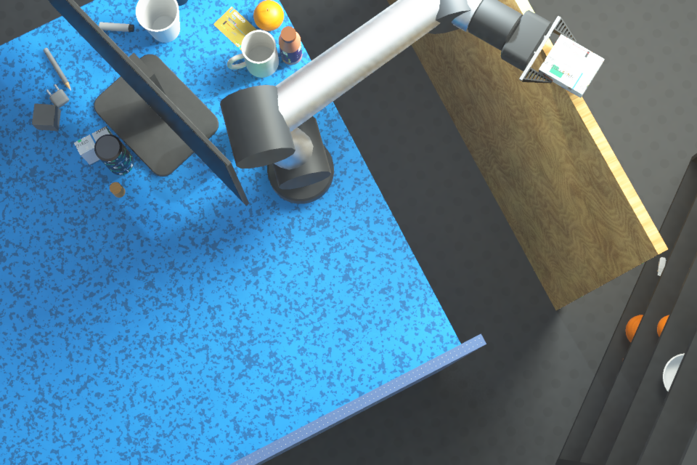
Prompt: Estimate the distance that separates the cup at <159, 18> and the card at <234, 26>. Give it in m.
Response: Close to 0.15m.

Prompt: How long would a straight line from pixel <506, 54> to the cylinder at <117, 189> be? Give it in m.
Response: Looks like 0.81m.

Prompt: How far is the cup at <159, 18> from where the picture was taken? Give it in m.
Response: Approximately 2.39m.

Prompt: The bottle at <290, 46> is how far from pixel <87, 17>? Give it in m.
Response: Looks like 0.47m.

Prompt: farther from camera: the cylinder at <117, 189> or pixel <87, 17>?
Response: The farther one is the cylinder at <117, 189>.

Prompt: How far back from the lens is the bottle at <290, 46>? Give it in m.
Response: About 2.27m.

